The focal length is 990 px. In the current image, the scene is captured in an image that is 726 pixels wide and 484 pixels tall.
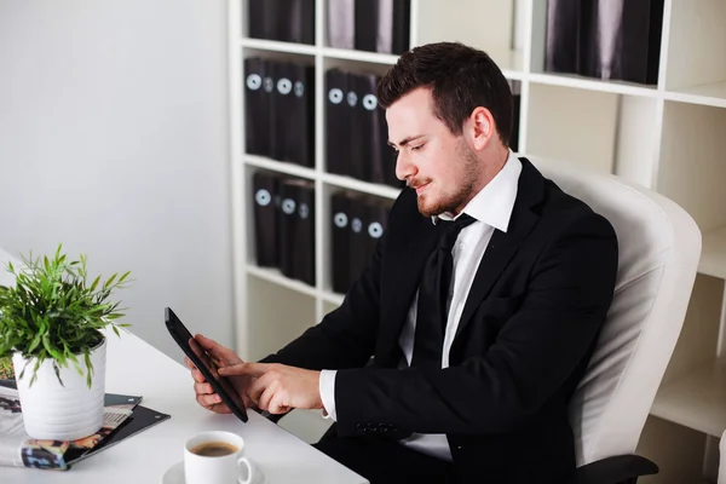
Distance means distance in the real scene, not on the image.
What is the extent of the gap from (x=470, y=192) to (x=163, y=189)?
1.54 metres

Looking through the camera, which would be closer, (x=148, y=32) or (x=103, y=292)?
(x=103, y=292)

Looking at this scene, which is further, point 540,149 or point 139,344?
point 540,149

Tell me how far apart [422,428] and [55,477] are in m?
0.57

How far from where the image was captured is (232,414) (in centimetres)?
154

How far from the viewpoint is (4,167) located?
272 cm

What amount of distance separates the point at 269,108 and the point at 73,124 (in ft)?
1.92

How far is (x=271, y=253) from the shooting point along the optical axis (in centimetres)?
318

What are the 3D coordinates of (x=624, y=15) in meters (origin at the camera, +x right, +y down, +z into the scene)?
(0.58, -0.50, 2.18)

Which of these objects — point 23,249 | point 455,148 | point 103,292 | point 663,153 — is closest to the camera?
point 103,292

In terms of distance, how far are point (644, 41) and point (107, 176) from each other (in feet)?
5.24

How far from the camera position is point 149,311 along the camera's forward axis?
123 inches

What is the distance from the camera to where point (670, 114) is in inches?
85.0

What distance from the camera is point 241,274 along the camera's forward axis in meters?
3.27

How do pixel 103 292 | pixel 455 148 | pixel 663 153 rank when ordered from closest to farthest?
pixel 103 292
pixel 455 148
pixel 663 153

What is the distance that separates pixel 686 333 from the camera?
2.38 m

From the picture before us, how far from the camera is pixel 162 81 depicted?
9.83 feet

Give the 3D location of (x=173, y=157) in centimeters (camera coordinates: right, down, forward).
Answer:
(-59, -26, 308)

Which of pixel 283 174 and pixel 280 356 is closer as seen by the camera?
pixel 280 356

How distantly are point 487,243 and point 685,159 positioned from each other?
2.36 feet

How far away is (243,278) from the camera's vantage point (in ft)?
10.7

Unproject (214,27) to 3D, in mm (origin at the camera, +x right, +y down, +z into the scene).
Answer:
(-463, -670, 3080)

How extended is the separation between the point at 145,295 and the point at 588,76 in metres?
1.56
